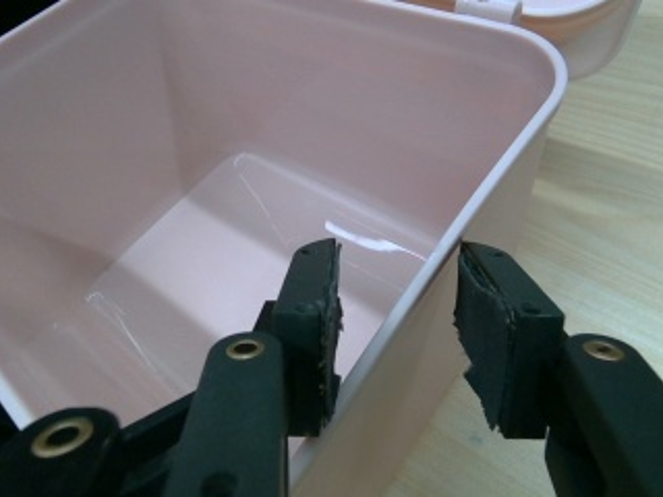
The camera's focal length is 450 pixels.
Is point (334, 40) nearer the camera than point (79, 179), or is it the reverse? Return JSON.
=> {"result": "point (334, 40)"}
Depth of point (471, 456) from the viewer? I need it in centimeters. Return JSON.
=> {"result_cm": 18.3}
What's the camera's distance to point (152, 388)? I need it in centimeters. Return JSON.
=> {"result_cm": 22.4}
